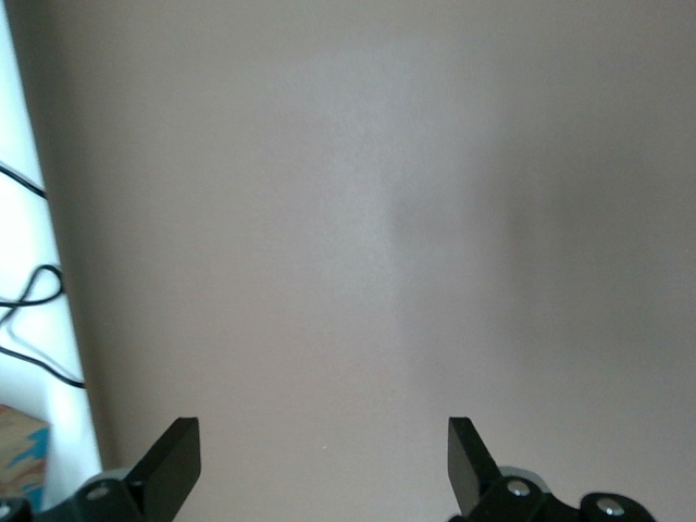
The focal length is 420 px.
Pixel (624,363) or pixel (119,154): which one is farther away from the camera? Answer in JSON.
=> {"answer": "pixel (119,154)"}
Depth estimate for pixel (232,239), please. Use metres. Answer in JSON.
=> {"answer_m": 0.419}
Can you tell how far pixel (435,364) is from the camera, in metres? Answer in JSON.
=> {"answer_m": 0.395}
